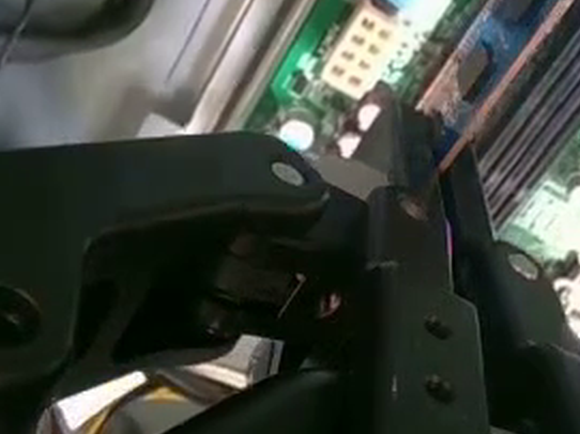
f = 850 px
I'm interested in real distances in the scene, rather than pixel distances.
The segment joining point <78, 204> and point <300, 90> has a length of 11.5cm.
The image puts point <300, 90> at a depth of 19.8cm.
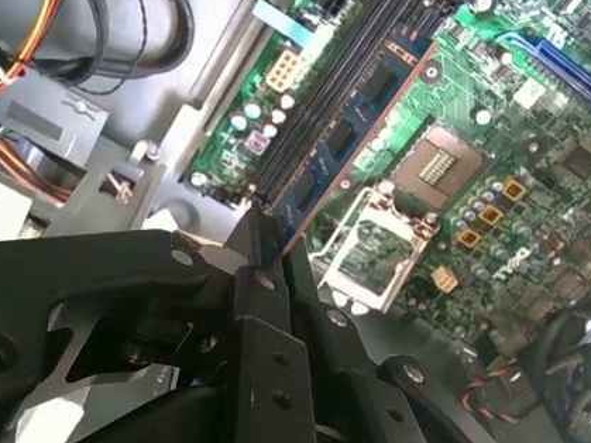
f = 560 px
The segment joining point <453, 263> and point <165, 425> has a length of 30.8cm.
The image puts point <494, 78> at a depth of 30.8cm.
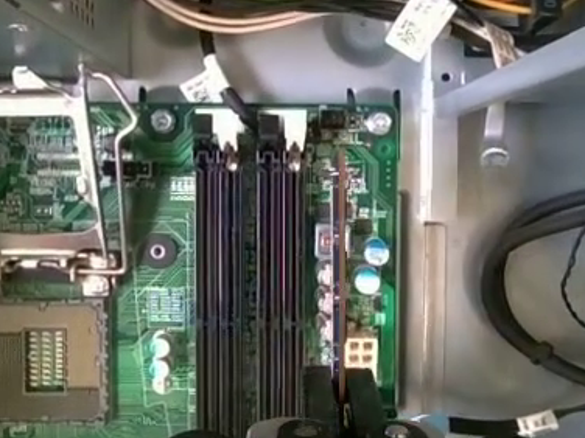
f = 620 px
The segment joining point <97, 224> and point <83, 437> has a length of 7.5cm.
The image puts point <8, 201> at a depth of 20.4cm.
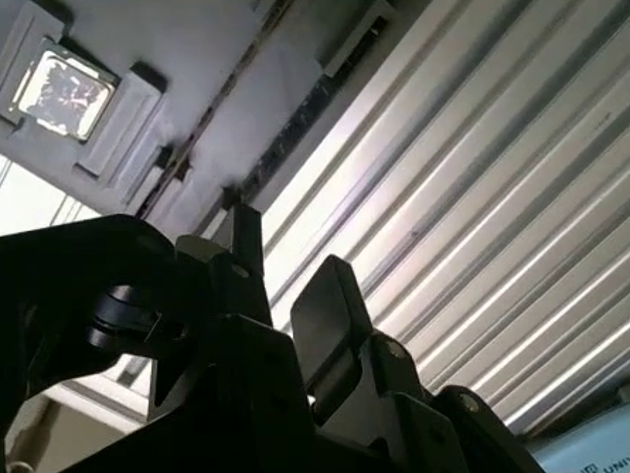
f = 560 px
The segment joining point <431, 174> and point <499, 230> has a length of 5.1cm.
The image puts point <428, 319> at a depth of 32.8cm.
